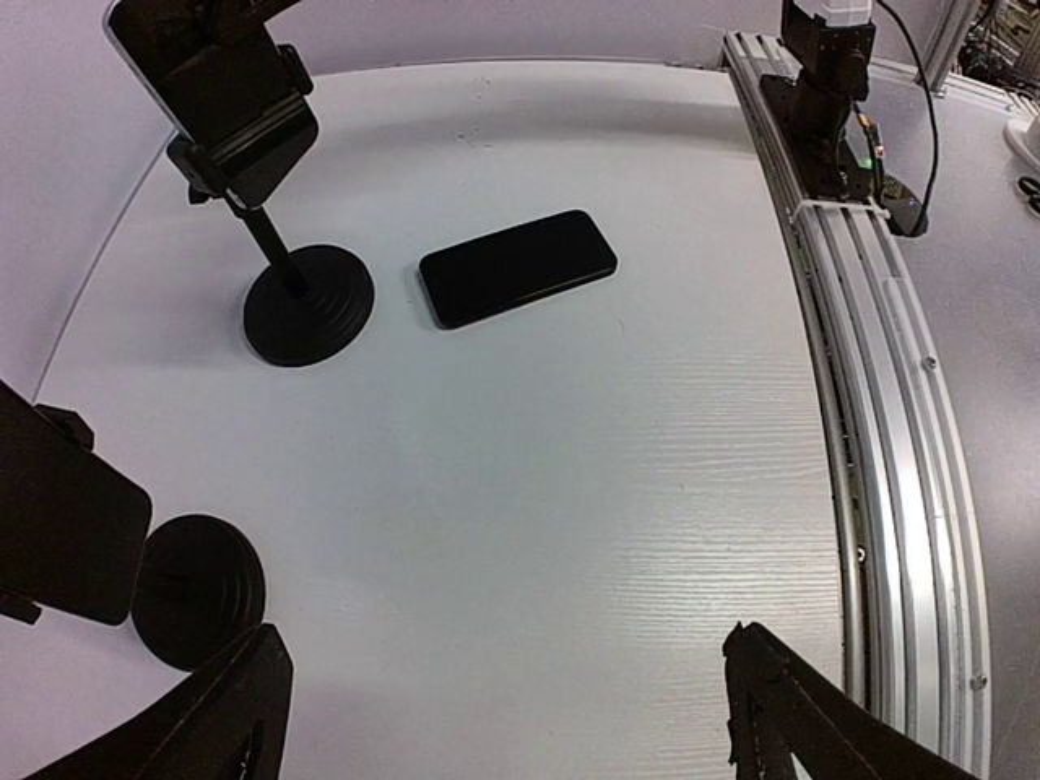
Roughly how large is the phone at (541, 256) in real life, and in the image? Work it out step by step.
Actual size ≈ 14.9 cm
Opposite edges: (427, 296), (604, 235)
Size in the image = √((604 - 427)² + (296 - 235)²) = 187 px
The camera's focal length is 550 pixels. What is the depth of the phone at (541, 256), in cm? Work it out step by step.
Distance = focal length × actual size / size in the image = 550 × 14.9 / 187 = 43.8 cm
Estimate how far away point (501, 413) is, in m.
0.374
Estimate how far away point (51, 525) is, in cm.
16.6
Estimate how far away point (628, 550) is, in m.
0.324
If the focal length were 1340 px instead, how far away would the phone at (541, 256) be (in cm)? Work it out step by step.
Distance = focal length × actual size / size in the image = 1340 × 14.9 / 187 = 106.8 cm
